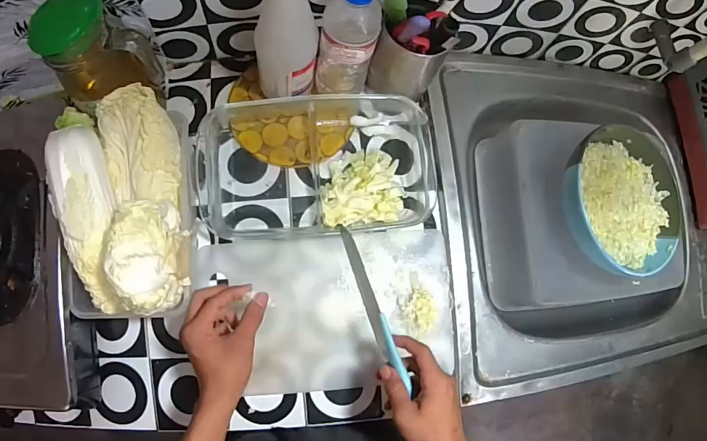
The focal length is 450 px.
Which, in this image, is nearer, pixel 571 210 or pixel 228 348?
pixel 228 348

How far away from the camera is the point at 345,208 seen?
1.828 ft

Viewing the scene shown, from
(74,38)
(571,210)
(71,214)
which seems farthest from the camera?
(571,210)

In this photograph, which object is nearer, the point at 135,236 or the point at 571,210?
the point at 135,236

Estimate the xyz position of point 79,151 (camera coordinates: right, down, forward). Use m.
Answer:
(-0.273, -0.076, 0.387)

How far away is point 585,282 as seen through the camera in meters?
0.60

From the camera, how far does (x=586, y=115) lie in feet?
2.18

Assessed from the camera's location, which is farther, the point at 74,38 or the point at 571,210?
the point at 571,210

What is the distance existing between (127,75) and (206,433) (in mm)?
392

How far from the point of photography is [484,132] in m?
0.68

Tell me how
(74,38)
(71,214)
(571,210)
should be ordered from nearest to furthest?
1. (74,38)
2. (71,214)
3. (571,210)

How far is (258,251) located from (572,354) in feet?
1.56

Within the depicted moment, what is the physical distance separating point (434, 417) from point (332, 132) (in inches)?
14.98

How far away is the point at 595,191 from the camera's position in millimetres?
543

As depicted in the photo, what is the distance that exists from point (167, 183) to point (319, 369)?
0.29 meters

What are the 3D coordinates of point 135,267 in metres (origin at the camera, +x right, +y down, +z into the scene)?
(-0.195, 0.040, 0.367)

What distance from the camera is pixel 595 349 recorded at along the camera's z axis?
59.4 cm

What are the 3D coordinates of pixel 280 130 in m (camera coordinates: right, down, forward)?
(-0.095, -0.121, 0.585)

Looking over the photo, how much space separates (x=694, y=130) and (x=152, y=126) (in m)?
0.87

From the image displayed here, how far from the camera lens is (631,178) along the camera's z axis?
1.848ft

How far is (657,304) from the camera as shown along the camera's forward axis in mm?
678

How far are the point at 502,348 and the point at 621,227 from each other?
0.24 meters

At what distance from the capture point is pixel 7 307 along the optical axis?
0.40 metres
